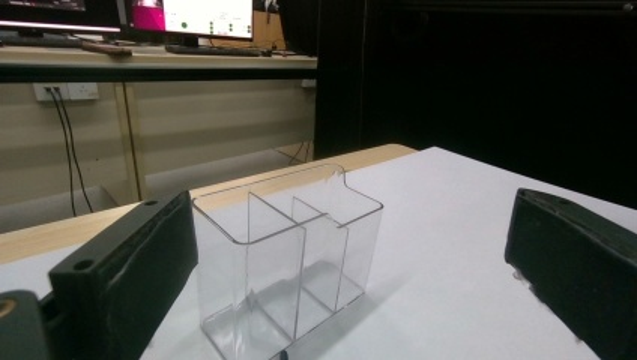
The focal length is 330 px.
In terms of depth, which comes first from the camera: the surface at (464,225) or the organizer @ (290,260)?

organizer @ (290,260)

Which of these is closer to the viewer: the surface at (537,207) or the surface at (18,252)?

surface at (537,207)

Is the separation between the surface at (188,224) and the camera under 5 inches?

Yes

Is the surface at (368,51) nearer the camera than the surface at (247,221), or is it the reverse?

surface at (247,221)

Estimate how far from the lens the surface at (501,249) is. Measure in inches. Just the number.

14.5

In three-dimensional space, how far apart are the organizer @ (290,260) and the surface at (368,51) (inches)? Just the number.

57.6

